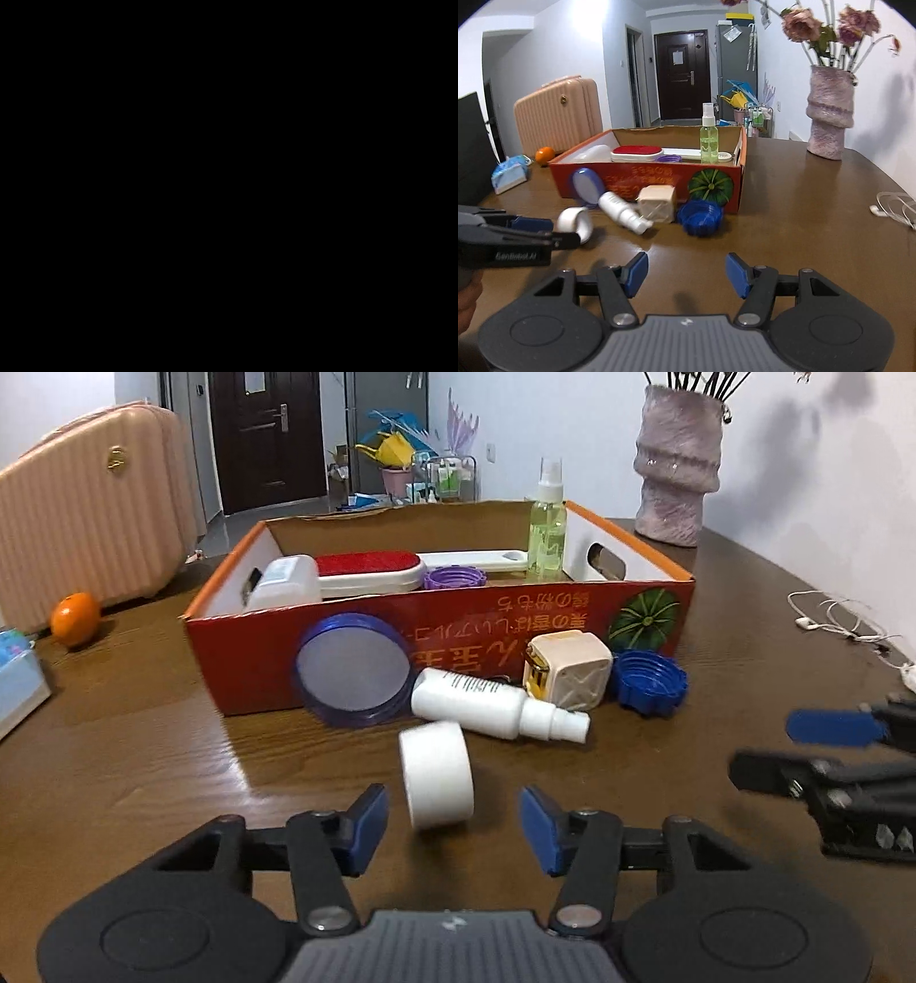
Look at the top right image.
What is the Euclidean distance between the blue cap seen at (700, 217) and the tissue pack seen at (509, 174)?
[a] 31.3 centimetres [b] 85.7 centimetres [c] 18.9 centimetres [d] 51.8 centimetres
d
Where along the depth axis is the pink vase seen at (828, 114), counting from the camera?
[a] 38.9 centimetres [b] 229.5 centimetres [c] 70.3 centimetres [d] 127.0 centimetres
a
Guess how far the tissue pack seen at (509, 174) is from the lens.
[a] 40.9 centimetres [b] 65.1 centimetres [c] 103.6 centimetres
a
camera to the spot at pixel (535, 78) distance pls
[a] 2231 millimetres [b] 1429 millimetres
a
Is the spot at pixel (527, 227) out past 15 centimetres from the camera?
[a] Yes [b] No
a
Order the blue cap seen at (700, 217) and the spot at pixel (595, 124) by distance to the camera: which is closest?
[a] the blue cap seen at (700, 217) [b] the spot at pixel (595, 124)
a
